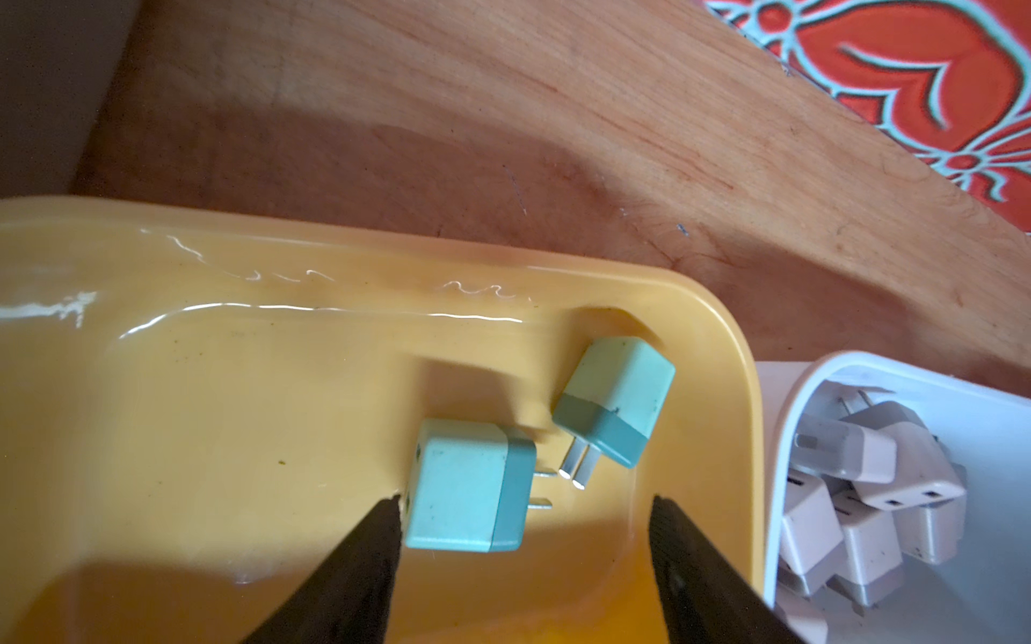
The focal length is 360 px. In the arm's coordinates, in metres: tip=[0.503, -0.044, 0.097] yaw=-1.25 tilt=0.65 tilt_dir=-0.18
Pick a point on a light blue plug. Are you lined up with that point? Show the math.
Light blue plug: pixel (614, 394)
Going straight down, the gripper lands at: (481, 464)
Error right in the image ≈ 0.050 m
Error up in the image ≈ 0.023 m
Image right, in the arm's axes = (cos(yaw), sin(yaw)) = (cos(-1.25), sin(-1.25)) = (0.315, -0.949)
Image up, in the arm's axes = (-sin(yaw), cos(yaw)) = (0.949, 0.315)
Move = error right × image right + error up × image up = 0.050 × (0.315, -0.949) + 0.023 × (0.949, 0.315) = (0.038, -0.040) m
New position = tip + move = (0.503, -0.044) + (0.038, -0.040) = (0.541, -0.084) m
Distance to move = √(0.038² + (-0.040)²) = 0.055 m
Lined up (within 0.02 m)? 0.055 ≥ 0.02, so no
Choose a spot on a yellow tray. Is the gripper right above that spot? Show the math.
Yellow tray: pixel (231, 356)
Going straight down, the gripper lands at: (481, 464)
Error right in the image ≈ -0.090 m
Error up in the image ≈ 0.038 m
Image right, in the arm's axes = (cos(yaw), sin(yaw)) = (cos(-1.25), sin(-1.25)) = (0.315, -0.949)
Image up, in the arm's axes = (-sin(yaw), cos(yaw)) = (0.949, 0.315)
Move = error right × image right + error up × image up = -0.090 × (0.315, -0.949) + 0.038 × (0.949, 0.315) = (0.008, 0.097) m
New position = tip + move = (0.503, -0.044) + (0.008, 0.097) = (0.511, 0.053) m
Distance to move = √(0.008² + 0.097²) = 0.097 m
Lined up (within 0.02 m)? 0.097 ≥ 0.02, so no
